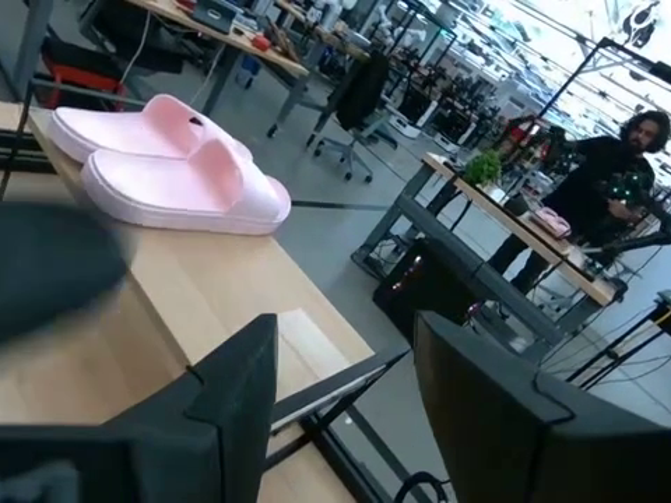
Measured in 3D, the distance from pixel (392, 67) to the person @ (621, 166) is 2.27 metres.
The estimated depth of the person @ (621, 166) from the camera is 2.64 metres.
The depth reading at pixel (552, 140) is 2.83 metres.
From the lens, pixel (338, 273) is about 2.79 metres away.
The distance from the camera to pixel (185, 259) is 0.39 metres.
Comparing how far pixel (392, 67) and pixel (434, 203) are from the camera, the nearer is pixel (434, 203).
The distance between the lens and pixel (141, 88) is 2.99 metres.
